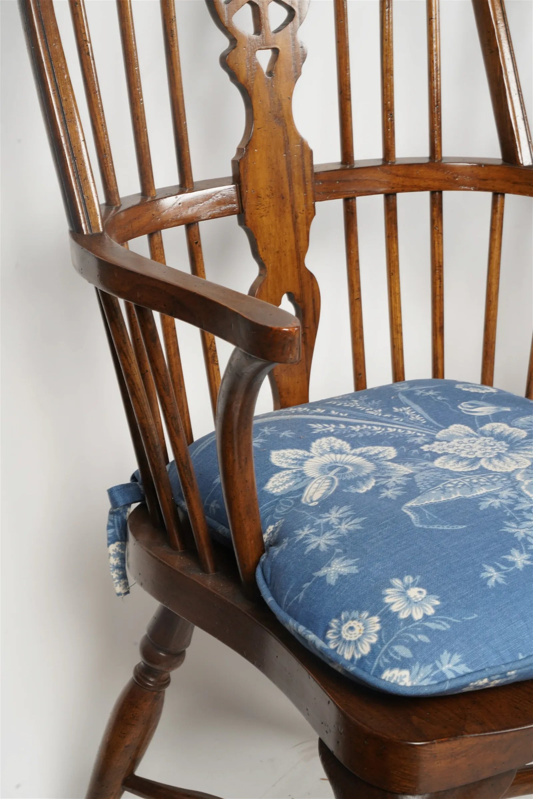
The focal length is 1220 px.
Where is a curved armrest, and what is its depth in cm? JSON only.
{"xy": [189, 299], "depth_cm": 103.9}
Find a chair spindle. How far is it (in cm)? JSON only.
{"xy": [176, 437], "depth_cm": 116.6}
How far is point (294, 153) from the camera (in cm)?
146.1
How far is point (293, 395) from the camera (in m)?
1.536
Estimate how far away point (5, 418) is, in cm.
165.3
